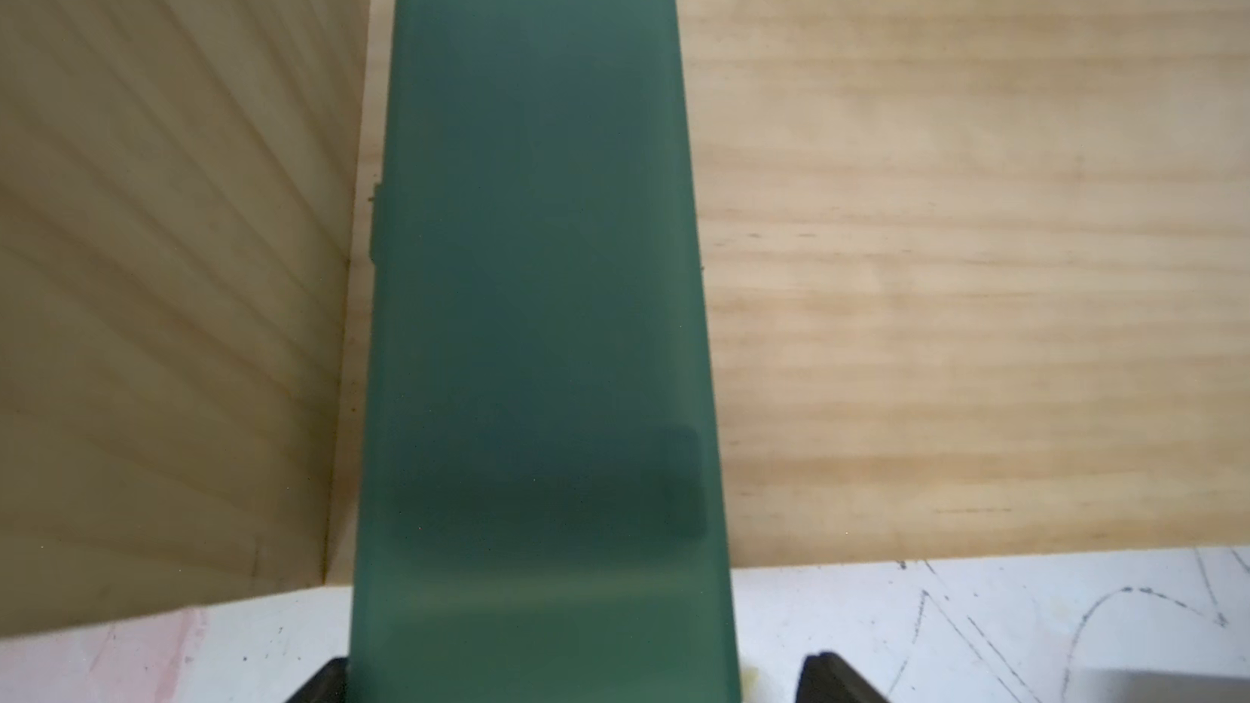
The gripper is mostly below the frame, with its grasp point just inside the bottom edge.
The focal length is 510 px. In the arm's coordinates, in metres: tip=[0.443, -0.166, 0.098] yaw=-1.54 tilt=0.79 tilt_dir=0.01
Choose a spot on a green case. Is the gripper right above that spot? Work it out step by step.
Green case: pixel (544, 608)
Where the gripper would land: (583, 683)
Gap right in the image ≈ -0.008 m
Gap up in the image ≈ 0.013 m
Image right, in the arm's axes = (cos(yaw), sin(yaw)) = (cos(-1.54), sin(-1.54)) = (0.031, -1.000)
Image up, in the arm's axes = (-sin(yaw), cos(yaw)) = (1.000, 0.031)
Move = gap right * image right + gap up * image up = -0.008 * (0.031, -1.000) + 0.013 * (1.000, 0.031) = (0.013, 0.008) m
Target = tip + move = (0.443, -0.166) + (0.013, 0.008) = (0.456, -0.158) m
Length of the move = sqrt(0.013^2 + 0.008^2) = 0.015 m
Lined up (within 0.02 m)? 0.015 < 0.02, so yes
